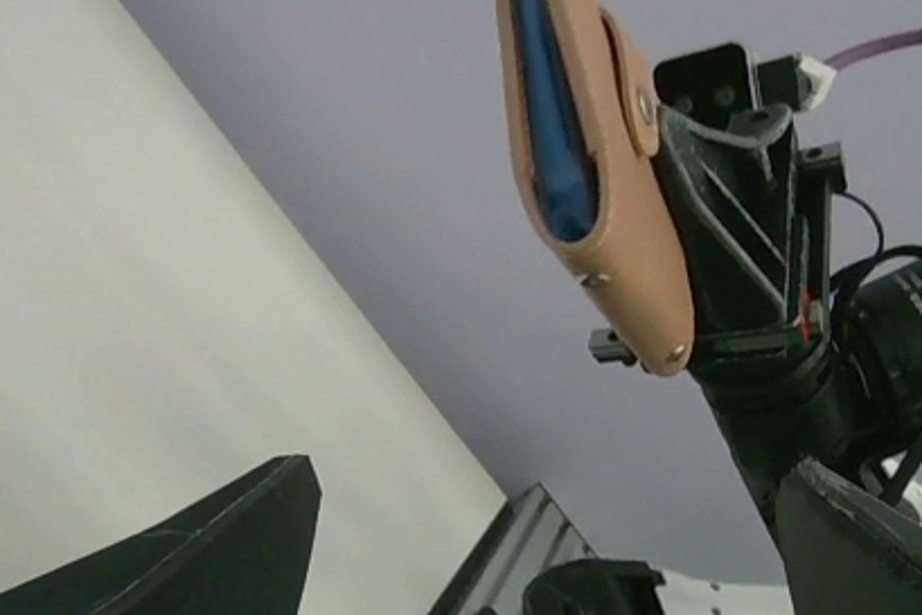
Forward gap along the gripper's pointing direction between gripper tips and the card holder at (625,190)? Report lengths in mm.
71
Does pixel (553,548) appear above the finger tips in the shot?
no
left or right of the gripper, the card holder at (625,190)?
right
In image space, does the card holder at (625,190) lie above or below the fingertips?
above
